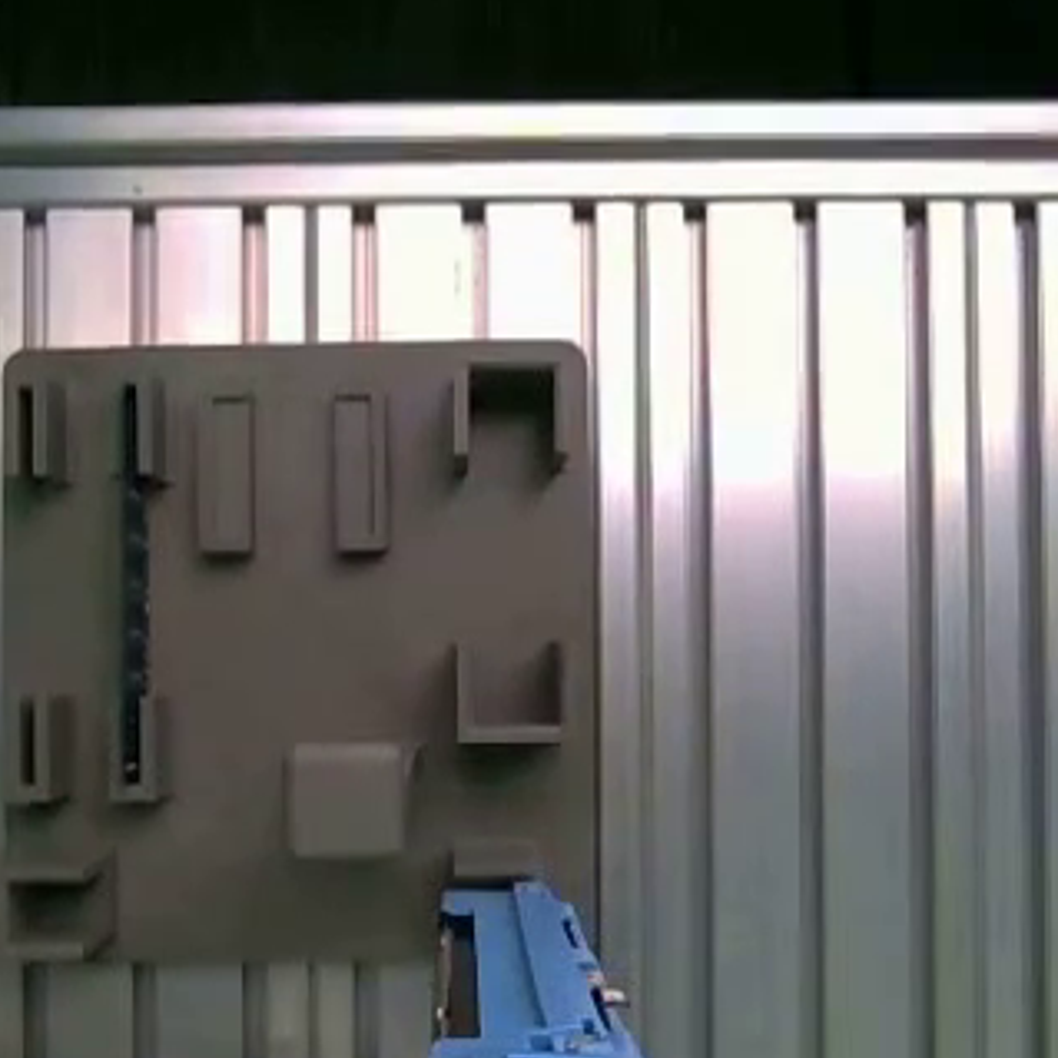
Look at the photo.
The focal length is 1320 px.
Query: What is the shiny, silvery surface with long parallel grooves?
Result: A slotted metal table
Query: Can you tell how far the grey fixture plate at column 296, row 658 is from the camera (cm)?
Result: 45.6 cm.
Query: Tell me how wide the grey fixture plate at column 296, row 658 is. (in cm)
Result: 20.7 cm.
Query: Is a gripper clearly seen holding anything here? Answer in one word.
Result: No
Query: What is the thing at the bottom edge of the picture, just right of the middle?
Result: A blue plastic part
